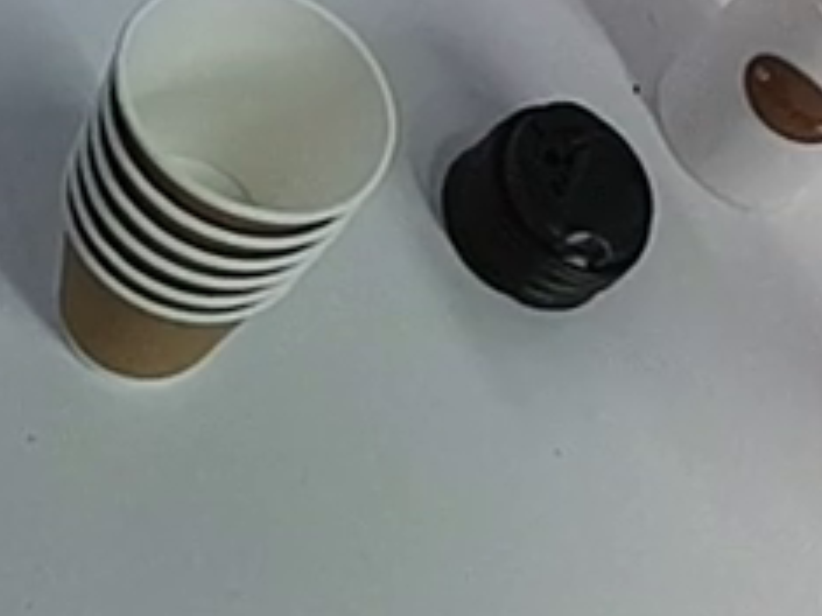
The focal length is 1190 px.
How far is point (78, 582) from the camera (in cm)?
42.4
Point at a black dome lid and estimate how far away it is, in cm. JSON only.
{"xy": [550, 208], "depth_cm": 52.2}
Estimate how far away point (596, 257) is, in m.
0.520
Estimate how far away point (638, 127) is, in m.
0.627
